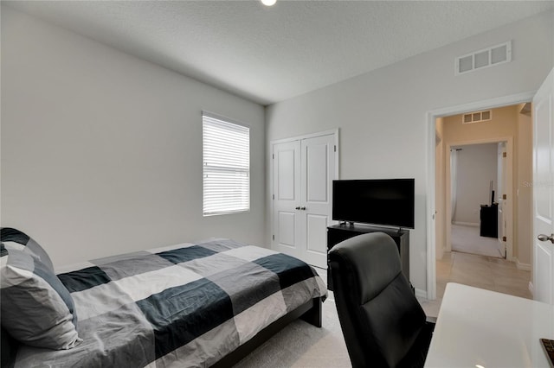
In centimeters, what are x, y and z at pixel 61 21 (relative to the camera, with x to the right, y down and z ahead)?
(-200, -152, 225)

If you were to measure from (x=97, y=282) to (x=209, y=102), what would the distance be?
2.71 metres

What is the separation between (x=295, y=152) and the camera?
404 centimetres

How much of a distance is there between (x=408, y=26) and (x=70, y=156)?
11.5 ft

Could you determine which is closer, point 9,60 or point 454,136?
point 9,60

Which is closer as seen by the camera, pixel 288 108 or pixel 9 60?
pixel 9 60

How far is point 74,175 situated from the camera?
94.9 inches

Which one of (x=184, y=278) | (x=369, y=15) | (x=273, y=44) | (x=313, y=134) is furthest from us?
(x=313, y=134)

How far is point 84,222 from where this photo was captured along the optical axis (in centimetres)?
247

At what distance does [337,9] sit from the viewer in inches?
82.6

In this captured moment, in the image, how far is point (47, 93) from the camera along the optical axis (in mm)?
2264

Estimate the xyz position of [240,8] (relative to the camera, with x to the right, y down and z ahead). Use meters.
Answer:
(-0.32, -1.52, 2.09)

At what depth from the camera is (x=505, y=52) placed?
233 cm

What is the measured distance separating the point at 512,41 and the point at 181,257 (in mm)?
3736

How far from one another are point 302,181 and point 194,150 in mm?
1728

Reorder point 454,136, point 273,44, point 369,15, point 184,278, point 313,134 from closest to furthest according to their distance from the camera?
point 184,278 → point 369,15 → point 273,44 → point 313,134 → point 454,136

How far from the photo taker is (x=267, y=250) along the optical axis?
250cm

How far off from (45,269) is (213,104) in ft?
9.46

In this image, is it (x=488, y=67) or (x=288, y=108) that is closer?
(x=488, y=67)

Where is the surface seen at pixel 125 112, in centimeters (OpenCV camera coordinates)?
(-172, -81, 275)

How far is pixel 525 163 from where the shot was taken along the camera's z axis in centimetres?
340

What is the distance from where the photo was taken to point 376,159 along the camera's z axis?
319 centimetres

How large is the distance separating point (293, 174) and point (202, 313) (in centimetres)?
292
